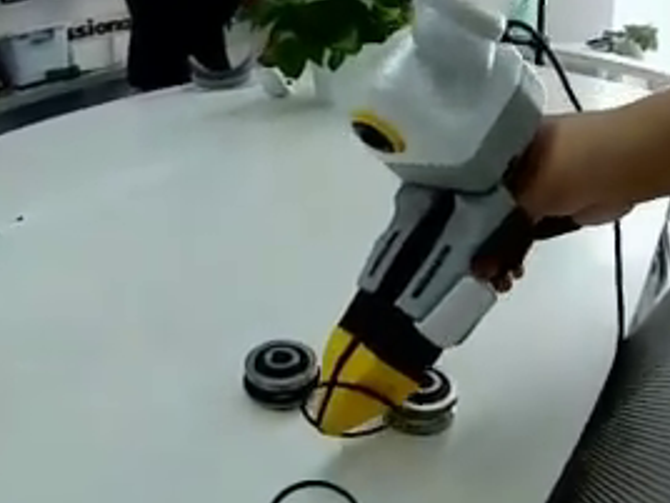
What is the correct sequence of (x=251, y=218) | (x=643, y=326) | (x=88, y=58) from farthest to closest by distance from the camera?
(x=88, y=58) > (x=251, y=218) > (x=643, y=326)

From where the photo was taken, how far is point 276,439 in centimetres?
26.6

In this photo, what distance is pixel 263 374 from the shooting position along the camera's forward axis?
0.286 m

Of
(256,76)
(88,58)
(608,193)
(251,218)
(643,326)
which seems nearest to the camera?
(608,193)

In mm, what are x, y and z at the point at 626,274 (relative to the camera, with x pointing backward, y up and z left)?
(-425, -16, -262)

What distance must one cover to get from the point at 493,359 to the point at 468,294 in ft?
0.452

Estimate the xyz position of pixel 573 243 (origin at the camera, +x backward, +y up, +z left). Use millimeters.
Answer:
(-477, 11, -231)

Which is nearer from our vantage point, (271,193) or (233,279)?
(233,279)

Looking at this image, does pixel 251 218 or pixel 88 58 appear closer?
pixel 251 218

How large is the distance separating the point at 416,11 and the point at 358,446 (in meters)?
0.209

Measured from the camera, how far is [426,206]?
248 millimetres

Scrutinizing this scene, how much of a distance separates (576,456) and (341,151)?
54.1cm

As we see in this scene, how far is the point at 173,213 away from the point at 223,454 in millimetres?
333

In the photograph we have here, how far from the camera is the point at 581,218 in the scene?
249 millimetres

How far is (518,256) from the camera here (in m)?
0.219

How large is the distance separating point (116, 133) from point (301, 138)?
0.355m

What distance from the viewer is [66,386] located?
11.68 inches

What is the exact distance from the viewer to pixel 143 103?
1112 mm

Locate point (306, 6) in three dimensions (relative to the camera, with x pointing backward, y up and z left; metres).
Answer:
(-0.865, 0.435, 0.050)

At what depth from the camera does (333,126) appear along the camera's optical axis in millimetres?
854

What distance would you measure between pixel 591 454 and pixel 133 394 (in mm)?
282

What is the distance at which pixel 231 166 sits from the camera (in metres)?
0.674

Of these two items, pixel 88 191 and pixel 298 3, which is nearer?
pixel 88 191
